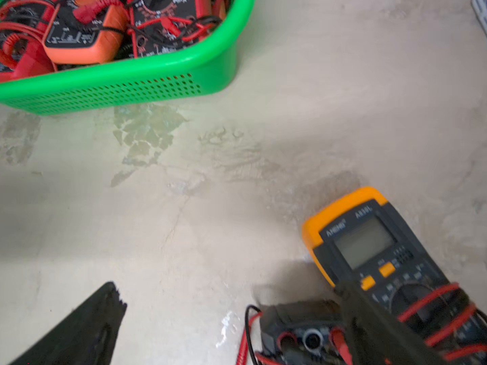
How far is the orange multimeter @ 362,244 beyond where the jaws currently end, along the gripper axis? A rough figure will do. Tell me briefly. -> Something like 66 mm.
In this wrist-cam shot, is the orange multimeter @ 362,244 right of the fingers? -> Yes.
